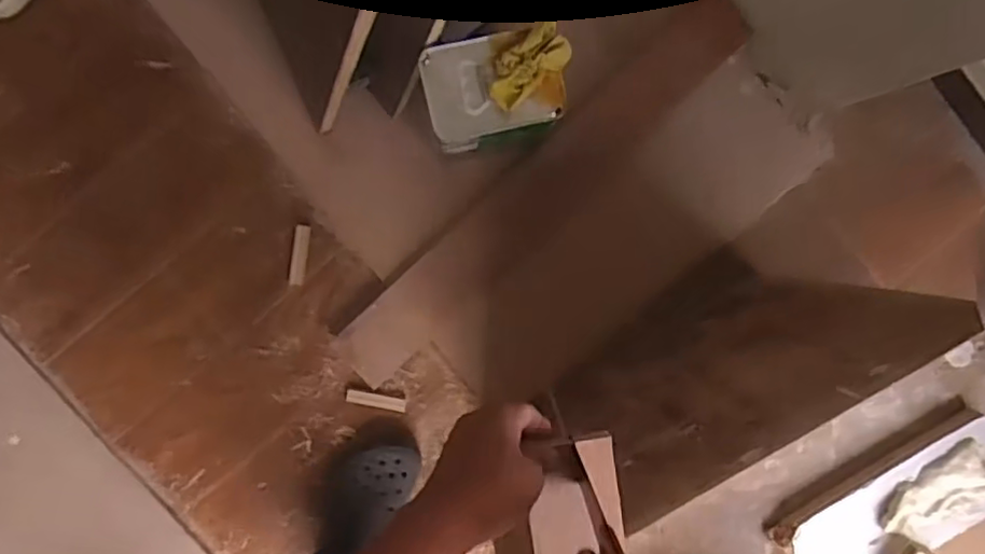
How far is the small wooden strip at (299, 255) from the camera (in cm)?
100.8
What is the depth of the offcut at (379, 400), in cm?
103.0
